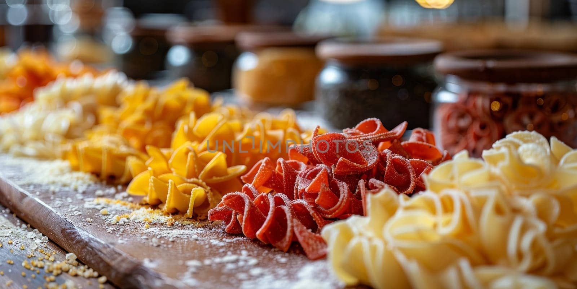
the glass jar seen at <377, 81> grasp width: 9.3 cm.
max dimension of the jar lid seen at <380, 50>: 10.1 cm.
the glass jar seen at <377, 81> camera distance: 69.1 cm.
